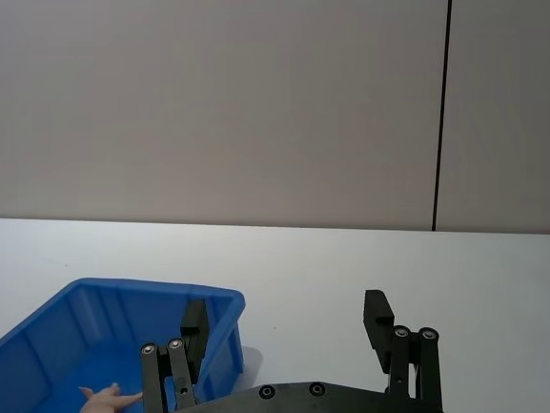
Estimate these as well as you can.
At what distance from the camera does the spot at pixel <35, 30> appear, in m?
approx. 0.535 metres

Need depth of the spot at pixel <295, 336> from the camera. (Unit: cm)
approx. 36.5 centimetres

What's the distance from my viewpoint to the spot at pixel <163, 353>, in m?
approx. 0.148 metres

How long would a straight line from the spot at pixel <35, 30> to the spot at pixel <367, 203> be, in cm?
approx. 53.6 centimetres

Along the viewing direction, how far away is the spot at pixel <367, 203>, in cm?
approx. 53.4 centimetres

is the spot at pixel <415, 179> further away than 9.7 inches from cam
yes

